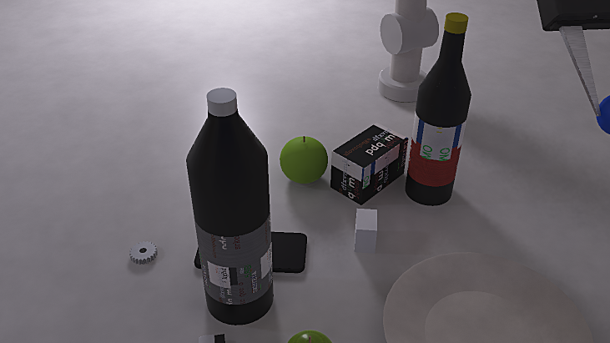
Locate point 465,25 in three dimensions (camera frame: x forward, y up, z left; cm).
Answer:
(78.7, 19.3, -21.2)

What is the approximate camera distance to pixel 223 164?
62.1 cm

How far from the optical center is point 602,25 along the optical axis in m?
0.792

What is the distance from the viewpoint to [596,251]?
0.870 meters

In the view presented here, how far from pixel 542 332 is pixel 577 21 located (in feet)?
1.334

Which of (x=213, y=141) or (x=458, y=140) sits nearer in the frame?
(x=213, y=141)

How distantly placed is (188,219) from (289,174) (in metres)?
0.171

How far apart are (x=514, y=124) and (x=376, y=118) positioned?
0.859 feet

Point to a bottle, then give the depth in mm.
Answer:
[440, 120], 850 mm

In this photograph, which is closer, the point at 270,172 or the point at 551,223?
the point at 551,223

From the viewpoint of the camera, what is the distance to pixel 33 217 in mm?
926

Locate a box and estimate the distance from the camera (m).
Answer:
[368, 163], 0.913 m

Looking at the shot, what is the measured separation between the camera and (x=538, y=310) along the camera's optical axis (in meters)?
0.775

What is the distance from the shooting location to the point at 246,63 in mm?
1315

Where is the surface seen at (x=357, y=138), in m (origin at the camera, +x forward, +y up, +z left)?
(0.965, 0.054, -0.085)

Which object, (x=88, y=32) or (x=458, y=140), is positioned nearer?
(x=458, y=140)

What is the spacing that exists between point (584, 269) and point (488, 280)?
5.89 inches

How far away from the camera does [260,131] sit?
1110 mm

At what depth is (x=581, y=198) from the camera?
964 mm
